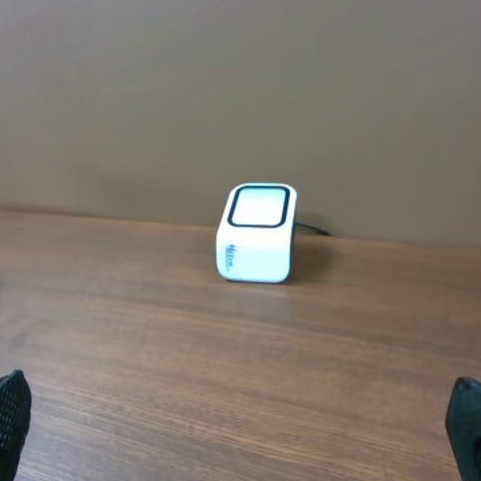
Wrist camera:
- axial distance tip to the white scanner: 41.3 centimetres
- sideways move to the white scanner: 1.9 centimetres to the right
